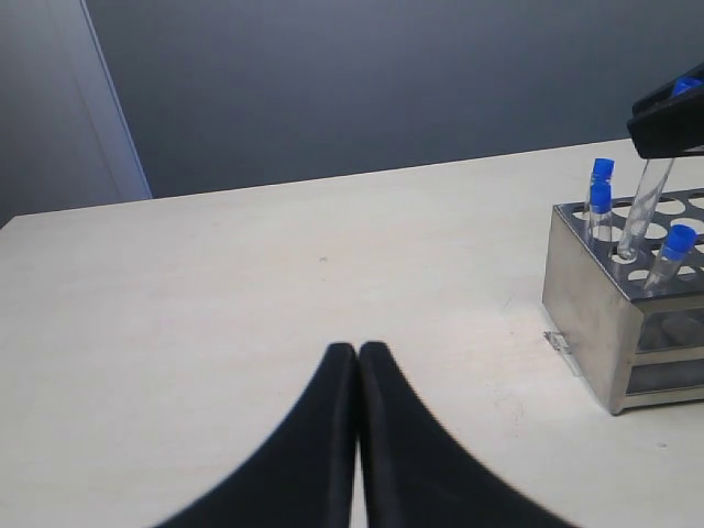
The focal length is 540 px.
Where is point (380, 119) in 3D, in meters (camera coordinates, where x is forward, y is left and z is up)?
(1.002, -0.056, 0.223)

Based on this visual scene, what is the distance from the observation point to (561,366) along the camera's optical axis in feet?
1.258

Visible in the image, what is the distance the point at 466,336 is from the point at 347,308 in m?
0.105

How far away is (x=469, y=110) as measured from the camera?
1.008 meters

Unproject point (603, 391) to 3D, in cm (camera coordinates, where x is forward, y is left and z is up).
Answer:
(34.5, -16.0, -9.6)

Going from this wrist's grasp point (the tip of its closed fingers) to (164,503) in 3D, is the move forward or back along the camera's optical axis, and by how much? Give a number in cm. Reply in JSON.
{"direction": "forward", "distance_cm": 20.3}

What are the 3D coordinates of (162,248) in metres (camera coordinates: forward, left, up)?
(0.602, 0.208, -0.009)

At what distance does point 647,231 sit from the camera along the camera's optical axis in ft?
1.215

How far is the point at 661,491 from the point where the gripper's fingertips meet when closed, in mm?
262

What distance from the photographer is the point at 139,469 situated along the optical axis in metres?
0.347

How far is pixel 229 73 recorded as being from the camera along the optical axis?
37.37 inches

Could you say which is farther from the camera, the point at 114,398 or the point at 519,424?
the point at 114,398

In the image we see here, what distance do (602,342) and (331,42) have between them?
2.404ft

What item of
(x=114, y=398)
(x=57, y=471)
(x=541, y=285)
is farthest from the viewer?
(x=541, y=285)

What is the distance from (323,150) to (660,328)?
0.779 meters

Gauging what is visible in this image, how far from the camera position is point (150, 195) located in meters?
1.045

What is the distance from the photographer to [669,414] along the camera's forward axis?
0.338 metres

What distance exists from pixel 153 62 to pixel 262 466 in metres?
0.983

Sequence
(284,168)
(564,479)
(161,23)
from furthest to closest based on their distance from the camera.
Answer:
(284,168) > (161,23) > (564,479)

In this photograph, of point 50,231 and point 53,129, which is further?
point 53,129

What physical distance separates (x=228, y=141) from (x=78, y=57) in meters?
0.274

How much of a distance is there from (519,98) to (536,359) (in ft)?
2.371

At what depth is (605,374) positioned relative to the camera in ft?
1.112

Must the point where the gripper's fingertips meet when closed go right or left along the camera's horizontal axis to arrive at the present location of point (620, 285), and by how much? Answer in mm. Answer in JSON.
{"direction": "right", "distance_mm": 155}

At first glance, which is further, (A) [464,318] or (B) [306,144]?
(B) [306,144]

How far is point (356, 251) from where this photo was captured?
55.1 cm

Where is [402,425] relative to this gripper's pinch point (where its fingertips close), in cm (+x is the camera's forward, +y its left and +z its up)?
(-3.4, -0.7, 0.3)
